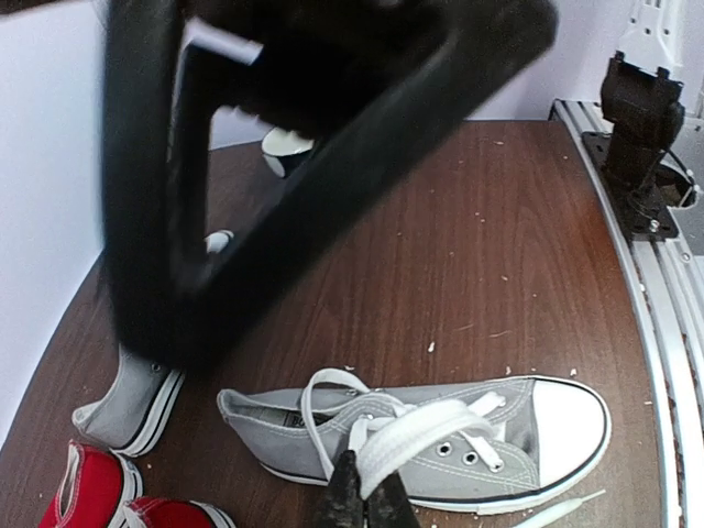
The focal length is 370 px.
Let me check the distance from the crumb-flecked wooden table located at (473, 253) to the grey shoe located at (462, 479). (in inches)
It comes to 8.4 inches.
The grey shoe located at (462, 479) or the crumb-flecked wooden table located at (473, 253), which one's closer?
The grey shoe is the nearer one.
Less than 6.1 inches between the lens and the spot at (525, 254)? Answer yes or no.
No
